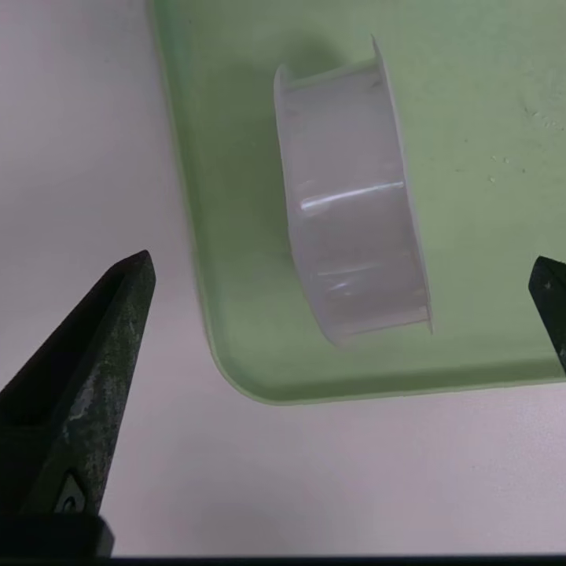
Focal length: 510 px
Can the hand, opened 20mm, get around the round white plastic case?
No.
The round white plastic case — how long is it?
Estimated 80mm.
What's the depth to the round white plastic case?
The round white plastic case sits about 140mm away.
